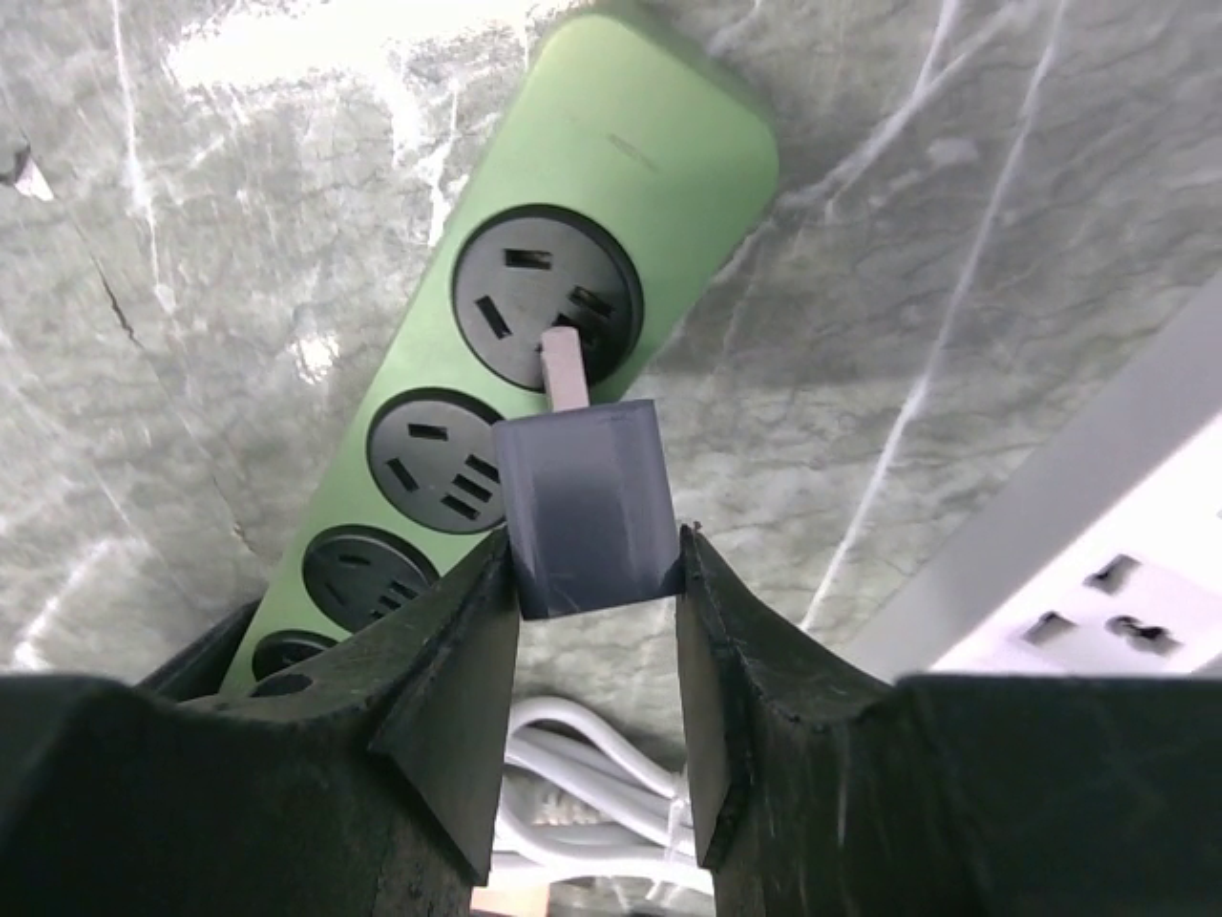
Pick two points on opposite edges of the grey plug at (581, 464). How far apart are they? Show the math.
Physical size ~ 5.1 cm
Edge pixels: (557, 327), (606, 607)
Size in the image = sqrt((606 - 557)**2 + (607 - 327)**2) = 284 px
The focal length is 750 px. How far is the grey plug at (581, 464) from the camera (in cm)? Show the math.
Distance = focal length * physical size / size in the image = 750 * 5.1 / 284 = 13.5 cm
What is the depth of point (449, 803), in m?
0.090
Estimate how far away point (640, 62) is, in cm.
11.8
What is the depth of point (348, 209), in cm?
16.7
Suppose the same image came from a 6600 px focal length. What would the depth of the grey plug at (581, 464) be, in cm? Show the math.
Distance = focal length * physical size / size in the image = 6600 * 5.1 / 284 = 118.5 cm
